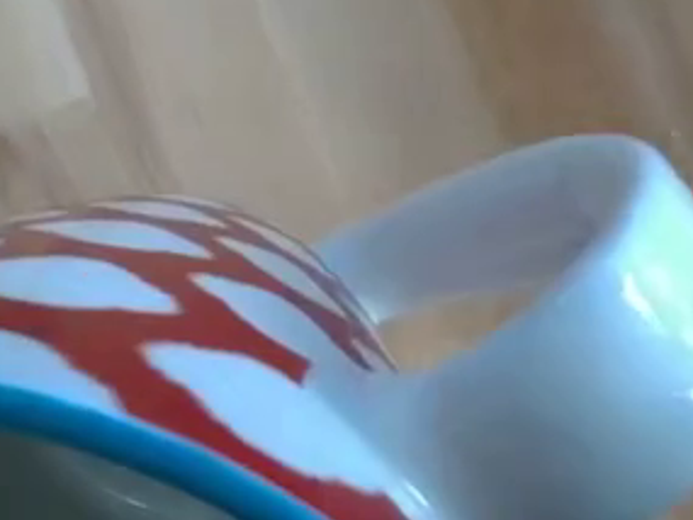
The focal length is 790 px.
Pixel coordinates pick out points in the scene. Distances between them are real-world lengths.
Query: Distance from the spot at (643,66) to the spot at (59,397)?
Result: 7 inches
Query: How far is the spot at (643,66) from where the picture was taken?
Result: 8 inches from the camera.
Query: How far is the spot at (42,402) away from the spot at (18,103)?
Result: About 6 inches.
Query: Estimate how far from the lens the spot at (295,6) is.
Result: The spot at (295,6) sits about 8 inches away.
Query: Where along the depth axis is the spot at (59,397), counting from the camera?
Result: Close to 2 inches.
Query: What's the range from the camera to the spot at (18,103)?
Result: About 8 inches from the camera.
